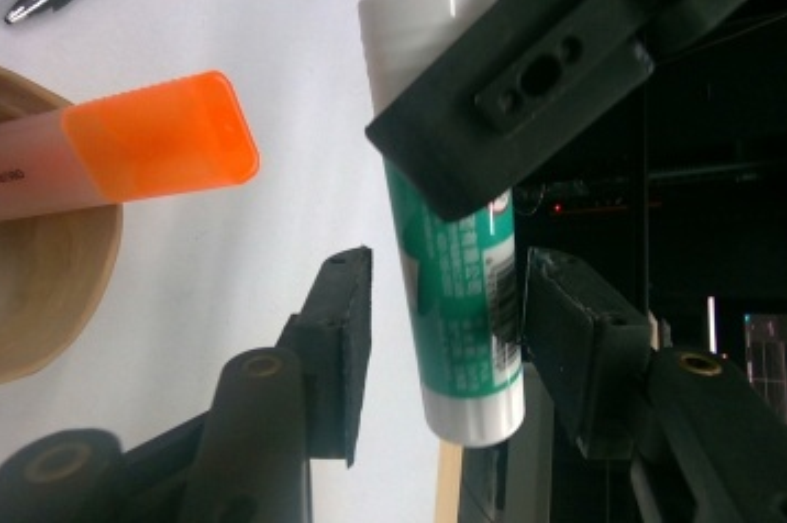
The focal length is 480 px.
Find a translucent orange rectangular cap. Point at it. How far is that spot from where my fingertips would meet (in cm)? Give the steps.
Where the fingertips would meet: at (443, 286), depth ≈ 11.2 cm
Translucent orange rectangular cap: at (152, 139), depth ≈ 10.1 cm
Forward = object depth - fingertip depth = 10.1 - 11.2 = -1.1 cm
Right of the fingertips ≈ -6.3 cm
Down from the fingertips ≈ -3.2 cm
Straight-line distance = sqrt(forward^2 + right^2 + down^2) = sqrt((-1.1)^2 + (-6.3)^2 + (-3.2)^2) = 7.2 cm
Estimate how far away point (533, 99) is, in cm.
6.8
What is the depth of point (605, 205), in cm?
183.6
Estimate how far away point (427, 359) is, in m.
0.103
